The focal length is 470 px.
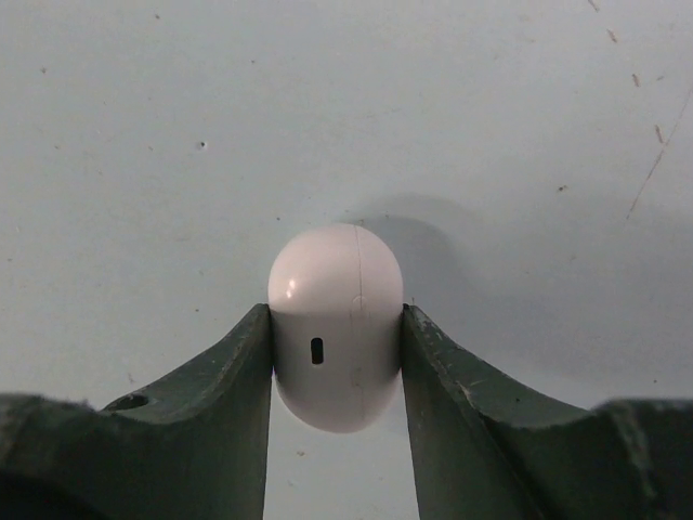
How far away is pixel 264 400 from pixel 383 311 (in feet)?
0.133

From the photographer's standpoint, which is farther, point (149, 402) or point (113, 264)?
point (113, 264)

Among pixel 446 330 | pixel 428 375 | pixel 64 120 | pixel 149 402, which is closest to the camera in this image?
pixel 149 402

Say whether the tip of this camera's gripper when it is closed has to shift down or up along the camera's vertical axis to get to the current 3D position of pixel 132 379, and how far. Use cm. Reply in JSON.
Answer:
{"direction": "down", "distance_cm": 2.3}

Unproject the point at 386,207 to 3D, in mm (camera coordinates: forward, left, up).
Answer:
(150, -13, 17)

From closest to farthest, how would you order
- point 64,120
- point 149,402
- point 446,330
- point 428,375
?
point 149,402 → point 428,375 → point 64,120 → point 446,330

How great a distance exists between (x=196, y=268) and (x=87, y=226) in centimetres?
3.6

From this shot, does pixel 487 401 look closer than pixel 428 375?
Yes

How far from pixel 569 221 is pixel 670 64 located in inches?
2.21

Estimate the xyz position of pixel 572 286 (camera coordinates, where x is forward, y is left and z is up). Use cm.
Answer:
(16.2, -7.8, -0.9)

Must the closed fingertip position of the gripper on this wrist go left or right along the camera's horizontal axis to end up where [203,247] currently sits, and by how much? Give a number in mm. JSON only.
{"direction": "left", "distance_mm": 43}

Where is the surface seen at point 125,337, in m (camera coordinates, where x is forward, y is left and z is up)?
(0.154, 0.074, -0.026)

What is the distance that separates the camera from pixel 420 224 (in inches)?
5.98

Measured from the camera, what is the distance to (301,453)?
0.559 ft

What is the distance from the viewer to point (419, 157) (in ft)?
0.480

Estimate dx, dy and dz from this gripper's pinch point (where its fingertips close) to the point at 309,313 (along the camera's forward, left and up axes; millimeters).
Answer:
(-19, 8, 3)

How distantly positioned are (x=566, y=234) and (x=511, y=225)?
2.0 cm

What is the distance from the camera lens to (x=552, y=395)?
0.172 meters

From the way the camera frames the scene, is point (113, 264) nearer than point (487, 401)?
No

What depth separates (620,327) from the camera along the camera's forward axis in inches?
6.59

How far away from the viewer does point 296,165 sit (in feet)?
0.472

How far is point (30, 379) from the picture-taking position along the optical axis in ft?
0.508

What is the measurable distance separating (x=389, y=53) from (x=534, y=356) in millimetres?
114

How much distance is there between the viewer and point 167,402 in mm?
73

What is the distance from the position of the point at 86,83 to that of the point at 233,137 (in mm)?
44

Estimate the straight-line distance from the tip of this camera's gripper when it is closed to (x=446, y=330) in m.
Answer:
0.040

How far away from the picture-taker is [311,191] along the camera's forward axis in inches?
5.76
